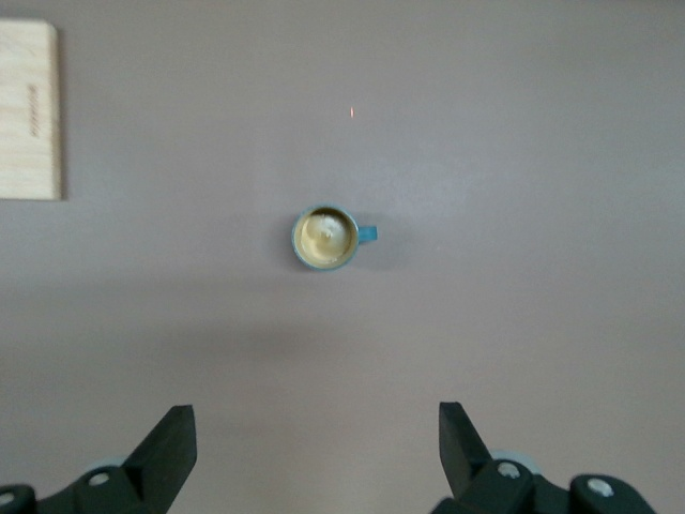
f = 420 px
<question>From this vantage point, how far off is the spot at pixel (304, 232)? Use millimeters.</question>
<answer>592 millimeters.</answer>
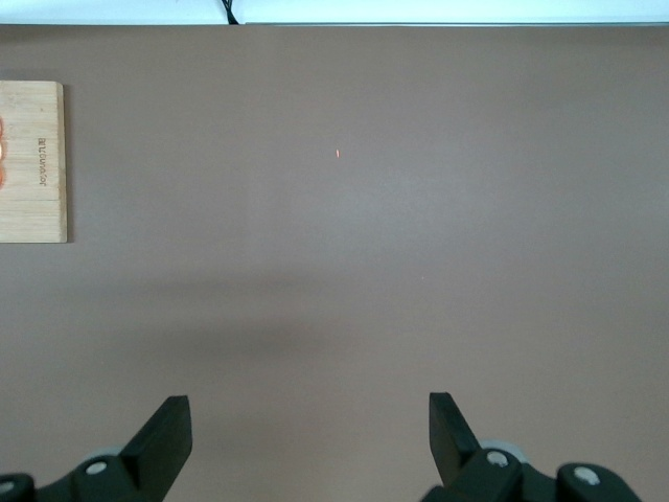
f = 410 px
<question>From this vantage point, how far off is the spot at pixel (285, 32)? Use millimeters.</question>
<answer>607 millimeters.</answer>
